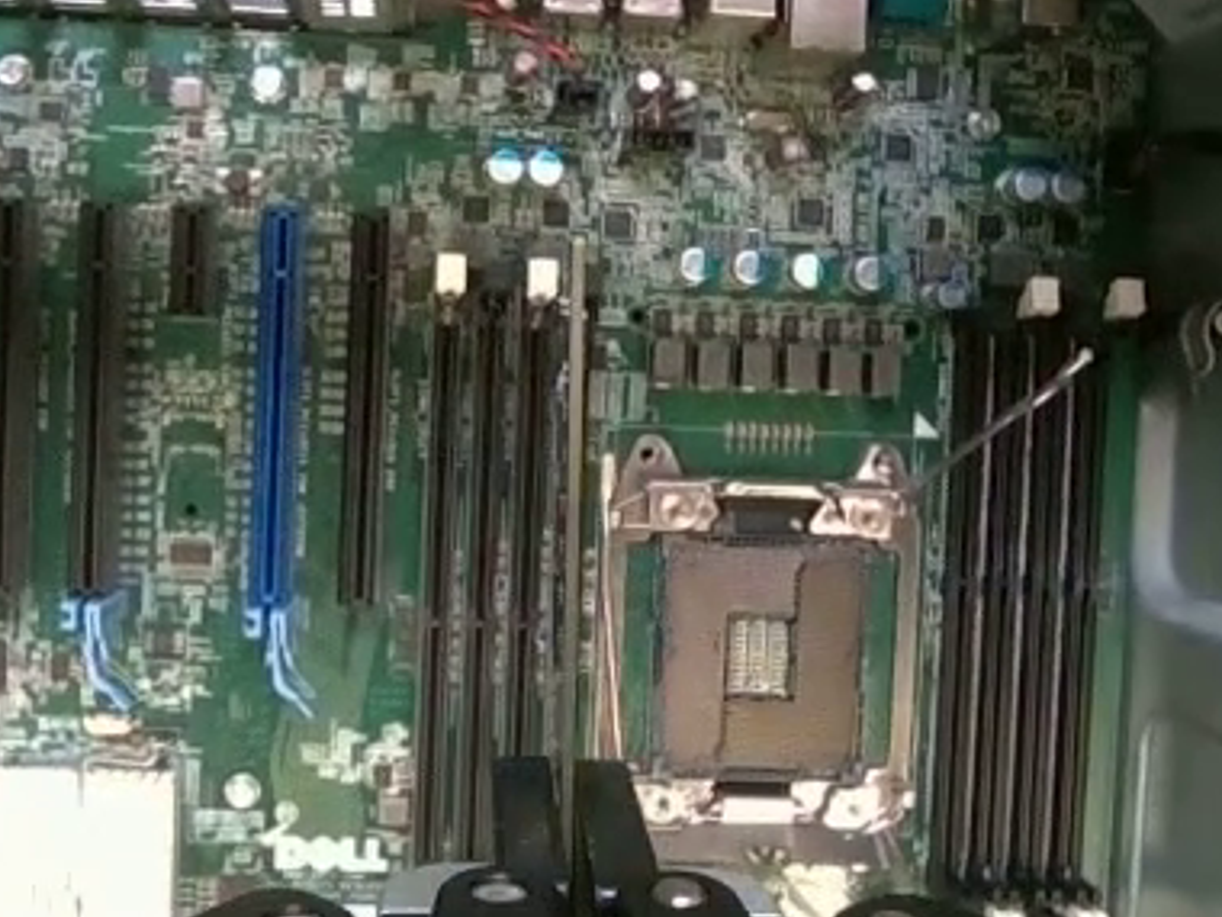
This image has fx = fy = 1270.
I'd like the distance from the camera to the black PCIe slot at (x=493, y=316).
about 29.1 cm
